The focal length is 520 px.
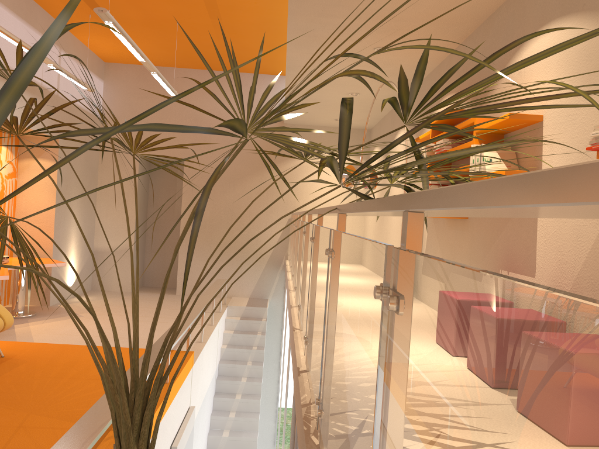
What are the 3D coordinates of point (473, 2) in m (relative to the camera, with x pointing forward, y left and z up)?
(4.04, -1.36, 1.73)

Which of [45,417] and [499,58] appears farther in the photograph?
[499,58]

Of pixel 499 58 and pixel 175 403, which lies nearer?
pixel 499 58

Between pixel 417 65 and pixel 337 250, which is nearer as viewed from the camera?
pixel 417 65

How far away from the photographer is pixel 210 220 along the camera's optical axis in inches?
389

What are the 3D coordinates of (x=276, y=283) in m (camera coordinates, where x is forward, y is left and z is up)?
(9.94, 0.43, -1.13)

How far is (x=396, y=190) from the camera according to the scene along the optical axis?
24.0ft

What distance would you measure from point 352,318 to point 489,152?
277cm

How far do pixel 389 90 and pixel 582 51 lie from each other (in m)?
4.12

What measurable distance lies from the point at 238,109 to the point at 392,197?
1.53 meters

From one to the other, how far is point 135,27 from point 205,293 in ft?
13.4

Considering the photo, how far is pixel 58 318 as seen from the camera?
7241mm

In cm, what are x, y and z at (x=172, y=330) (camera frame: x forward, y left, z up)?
(177, 43, -36)

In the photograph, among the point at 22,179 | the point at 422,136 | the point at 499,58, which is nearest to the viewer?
the point at 499,58

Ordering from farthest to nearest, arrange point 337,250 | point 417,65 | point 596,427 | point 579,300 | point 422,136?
point 422,136
point 337,250
point 417,65
point 579,300
point 596,427

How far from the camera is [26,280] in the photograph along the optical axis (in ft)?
26.3

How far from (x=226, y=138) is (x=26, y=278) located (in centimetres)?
418

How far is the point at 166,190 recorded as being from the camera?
10671 mm

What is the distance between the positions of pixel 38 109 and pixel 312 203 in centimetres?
770

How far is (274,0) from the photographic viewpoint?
6.43 metres

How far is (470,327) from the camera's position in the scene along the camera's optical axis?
48cm

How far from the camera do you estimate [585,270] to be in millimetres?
2720

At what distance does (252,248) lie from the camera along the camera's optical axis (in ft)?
32.5
